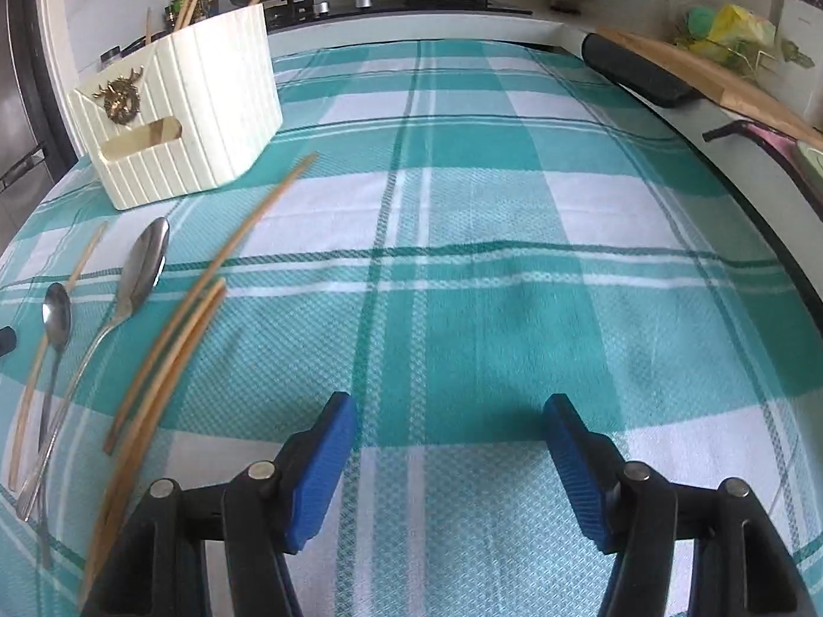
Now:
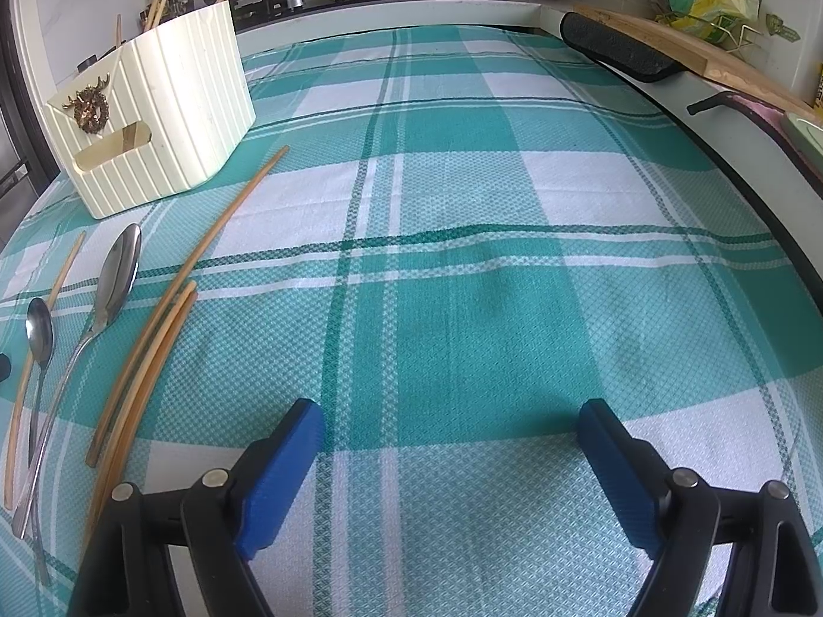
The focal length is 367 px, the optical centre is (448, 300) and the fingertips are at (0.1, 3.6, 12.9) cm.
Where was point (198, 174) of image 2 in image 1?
[226, 173]
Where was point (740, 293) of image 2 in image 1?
[746, 315]
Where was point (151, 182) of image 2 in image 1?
[178, 178]
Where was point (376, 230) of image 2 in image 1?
[406, 240]
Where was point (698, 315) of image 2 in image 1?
[705, 334]
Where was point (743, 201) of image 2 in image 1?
[752, 227]
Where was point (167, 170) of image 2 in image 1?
[196, 167]
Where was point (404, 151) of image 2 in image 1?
[432, 165]
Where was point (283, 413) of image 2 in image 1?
[317, 408]
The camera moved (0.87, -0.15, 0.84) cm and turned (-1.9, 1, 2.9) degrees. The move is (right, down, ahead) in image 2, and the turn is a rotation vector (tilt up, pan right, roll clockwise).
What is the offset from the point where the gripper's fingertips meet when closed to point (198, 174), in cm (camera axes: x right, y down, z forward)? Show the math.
Same point in image 1: (226, 173)
Lens distortion: too large to triangulate
Depth: about 20.5 cm
Right of the camera: about -17.8 cm
Down from the camera: about -9.0 cm
From the fingertips = (right, down, depth) - fingertips = (-17.8, -9.0, 20.5) - (0.1, 3.6, 12.9) = (-17.9, -12.6, 7.6) cm
Between the fingers? no
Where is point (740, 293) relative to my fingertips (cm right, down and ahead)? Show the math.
Same point in image 1: (746, 315)
Lens distortion: too large to triangulate
Depth: about 14.6 cm
Right of the camera: about 15.3 cm
Down from the camera: about -0.4 cm
From the fingertips = (right, down, depth) - fingertips = (15.3, -0.4, 14.6) - (0.1, 3.6, 12.9) = (15.2, -4.0, 1.7) cm
Between the fingers? no
